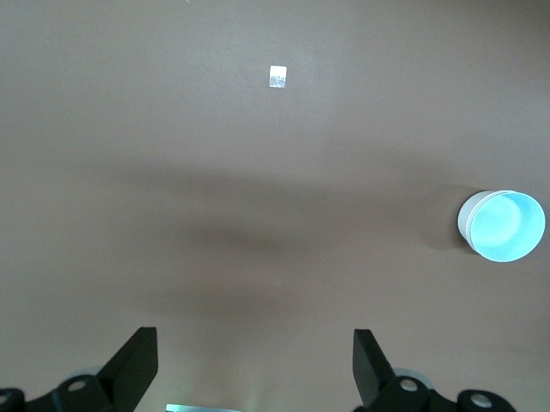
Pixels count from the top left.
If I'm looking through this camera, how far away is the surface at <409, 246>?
approximately 60.6 cm
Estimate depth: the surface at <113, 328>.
approximately 60.1 cm
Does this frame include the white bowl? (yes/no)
yes
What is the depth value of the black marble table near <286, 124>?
not found
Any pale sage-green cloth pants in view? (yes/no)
no
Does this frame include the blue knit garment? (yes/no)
no
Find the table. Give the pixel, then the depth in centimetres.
<258, 137>, 52.9 cm
